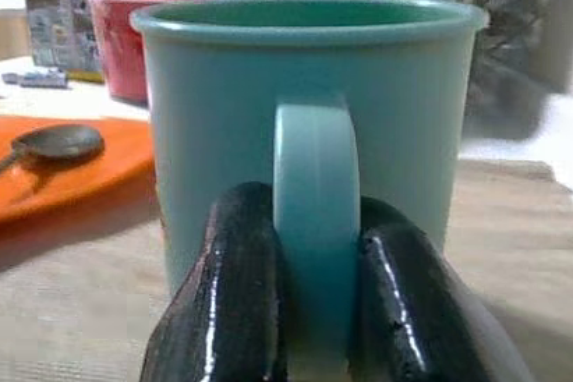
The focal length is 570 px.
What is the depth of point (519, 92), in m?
0.428
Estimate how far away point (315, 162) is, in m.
0.081
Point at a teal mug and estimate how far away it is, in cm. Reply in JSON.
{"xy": [326, 99], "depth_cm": 10.1}
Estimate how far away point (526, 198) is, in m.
0.258
